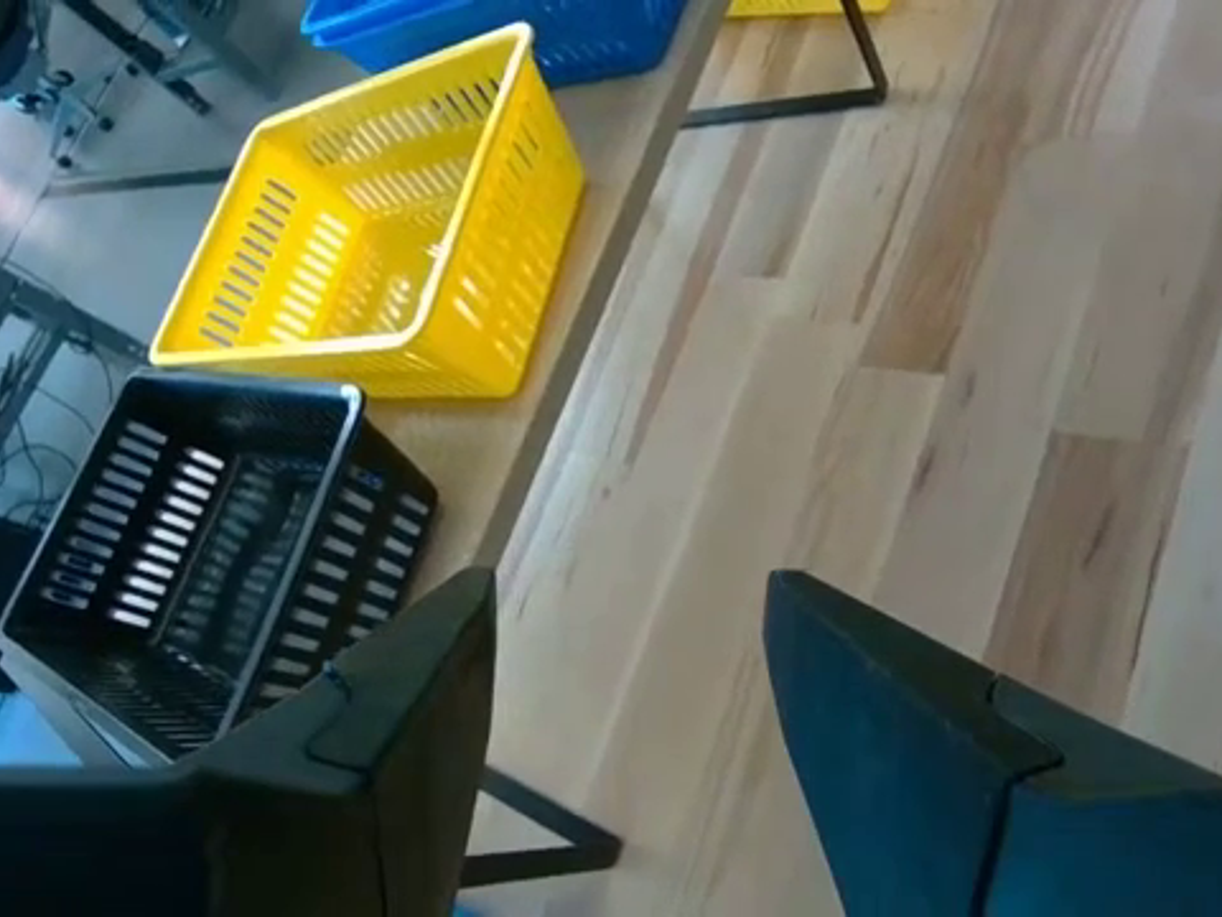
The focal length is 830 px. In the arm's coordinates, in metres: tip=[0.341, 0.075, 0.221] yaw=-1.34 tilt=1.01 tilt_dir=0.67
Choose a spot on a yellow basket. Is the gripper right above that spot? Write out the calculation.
Yellow basket: at (375, 258)
Where the gripper would land: (994, 814)
Gap right in the image: about -0.178 m
Gap up in the image: about 0.230 m
Image right, in the arm's axes = (cos(yaw), sin(yaw)) = (cos(-1.34), sin(-1.34)) = (0.229, -0.973)
Image up, in the arm's axes = (-sin(yaw), cos(yaw)) = (0.973, 0.229)
Move = gap right * image right + gap up * image up = -0.178 * (0.229, -0.973) + 0.230 * (0.973, 0.229) = (0.183, 0.226) m
Target = tip + move = (0.341, 0.075) + (0.183, 0.226) = (0.524, 0.301) m
Distance to move = sqrt(0.183^2 + 0.226^2) = 0.291 m
Lined up (within 0.02 m)? 0.291 >= 0.02, so no
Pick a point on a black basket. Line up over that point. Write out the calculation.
Black basket: at (227, 556)
Where the gripper would land: (994, 814)
Gap right in the image: about -0.247 m
Gap up in the image: about 0.102 m
Image right, in the arm's axes = (cos(yaw), sin(yaw)) = (cos(-1.34), sin(-1.34)) = (0.229, -0.973)
Image up, in the arm's axes = (-sin(yaw), cos(yaw)) = (0.973, 0.229)
Move = gap right * image right + gap up * image up = -0.247 * (0.229, -0.973) + 0.102 * (0.973, 0.229) = (0.043, 0.264) m
Target = tip + move = (0.341, 0.075) + (0.043, 0.264) = (0.384, 0.339) m
Distance to move = sqrt(0.043^2 + 0.264^2) = 0.267 m
Lined up before moving (within 0.02 m)? 0.267 >= 0.02, so no
